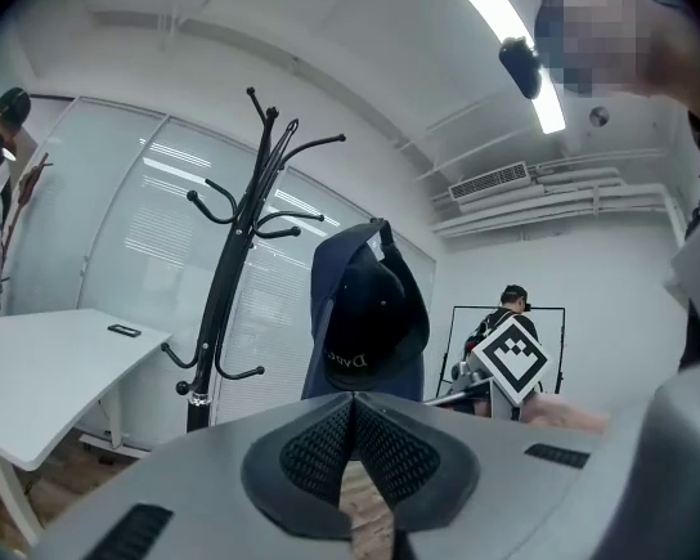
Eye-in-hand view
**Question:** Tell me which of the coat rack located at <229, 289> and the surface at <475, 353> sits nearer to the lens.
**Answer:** The surface at <475, 353>

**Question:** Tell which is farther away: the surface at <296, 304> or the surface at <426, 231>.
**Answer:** The surface at <426, 231>

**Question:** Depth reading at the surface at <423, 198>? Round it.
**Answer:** ~7 feet

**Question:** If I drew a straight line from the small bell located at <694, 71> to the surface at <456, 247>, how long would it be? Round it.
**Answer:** Small bell not visible

